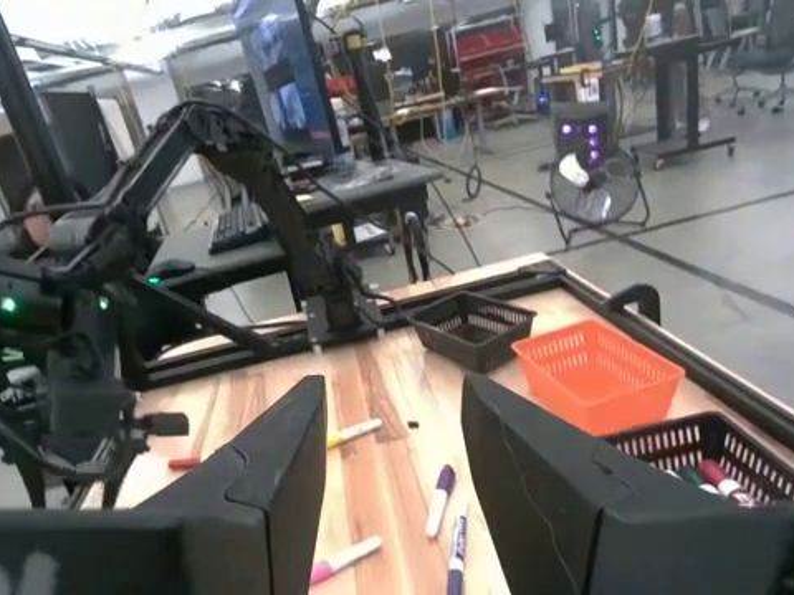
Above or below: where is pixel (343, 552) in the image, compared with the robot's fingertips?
below

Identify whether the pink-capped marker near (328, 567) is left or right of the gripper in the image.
left

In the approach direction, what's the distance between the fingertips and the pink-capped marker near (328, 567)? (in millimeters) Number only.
260

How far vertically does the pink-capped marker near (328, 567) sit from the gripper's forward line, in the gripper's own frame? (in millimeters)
down by 328

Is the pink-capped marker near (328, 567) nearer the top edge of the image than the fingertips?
no

